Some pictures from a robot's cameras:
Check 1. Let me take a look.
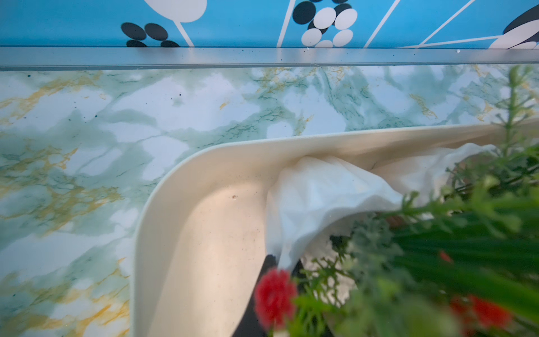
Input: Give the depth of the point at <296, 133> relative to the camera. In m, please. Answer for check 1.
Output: 0.196 m
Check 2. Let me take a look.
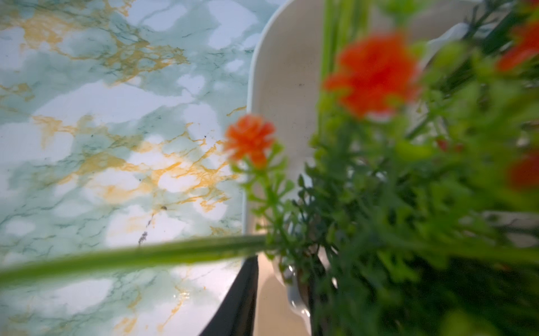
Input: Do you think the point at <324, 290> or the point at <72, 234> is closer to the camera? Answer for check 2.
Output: the point at <324, 290>
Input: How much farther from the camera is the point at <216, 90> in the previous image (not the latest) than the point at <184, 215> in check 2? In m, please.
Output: 0.035 m
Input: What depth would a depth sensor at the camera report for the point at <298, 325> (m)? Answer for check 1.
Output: 0.062 m
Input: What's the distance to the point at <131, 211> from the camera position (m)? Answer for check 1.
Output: 0.159 m
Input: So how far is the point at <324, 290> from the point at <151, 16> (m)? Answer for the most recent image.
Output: 0.200 m
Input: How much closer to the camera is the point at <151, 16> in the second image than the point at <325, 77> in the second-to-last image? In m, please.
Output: 0.073 m
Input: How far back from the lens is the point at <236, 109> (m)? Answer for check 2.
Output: 0.157 m
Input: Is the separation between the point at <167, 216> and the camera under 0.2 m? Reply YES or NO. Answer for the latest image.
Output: YES
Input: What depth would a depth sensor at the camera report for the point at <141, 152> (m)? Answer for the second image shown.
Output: 0.148 m
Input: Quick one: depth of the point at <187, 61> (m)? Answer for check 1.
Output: 0.201 m
